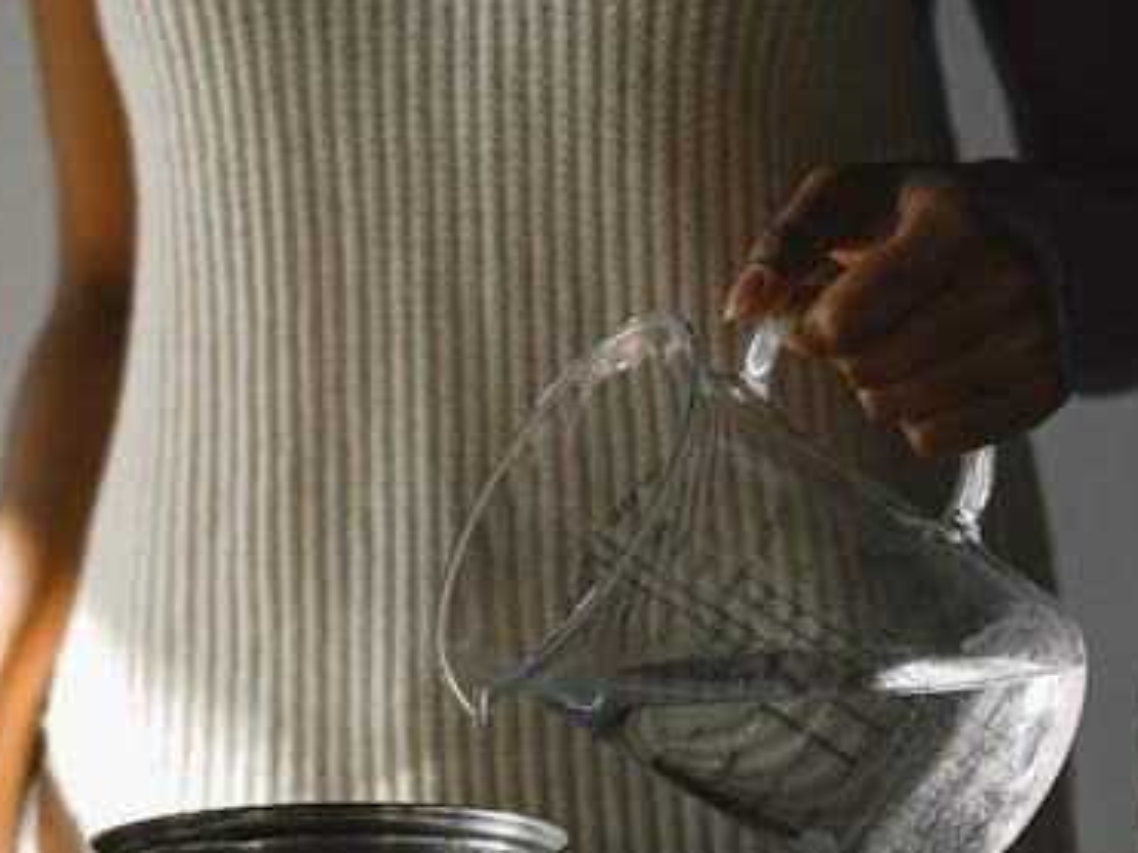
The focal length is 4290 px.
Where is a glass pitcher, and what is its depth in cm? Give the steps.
Location: (762, 615)
Opposite edges: (498, 467), (1050, 774)
Span in the image = sqrt((1050 - 498)^2 + (774 - 467)^2) = 632 px
Actual span: about 19.4 cm
Distance = focal length * actual span / span in the image = 4290 * 19.4 / 632 = 131.7 cm
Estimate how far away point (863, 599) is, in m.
1.32
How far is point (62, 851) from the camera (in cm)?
181.5
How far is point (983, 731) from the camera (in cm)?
130.6
